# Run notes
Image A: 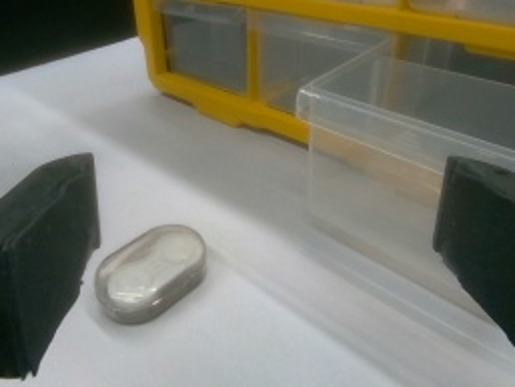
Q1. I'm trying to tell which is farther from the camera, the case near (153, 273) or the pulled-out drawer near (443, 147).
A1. case

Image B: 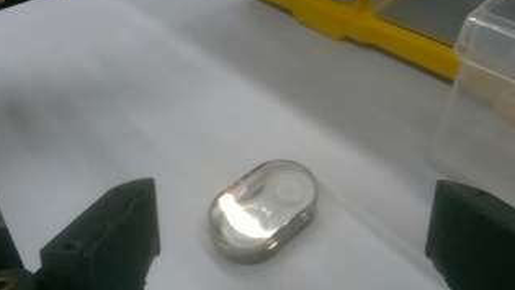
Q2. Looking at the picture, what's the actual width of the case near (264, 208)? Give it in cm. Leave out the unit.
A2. 4.2

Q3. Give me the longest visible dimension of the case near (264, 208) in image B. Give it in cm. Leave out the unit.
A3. 6.3

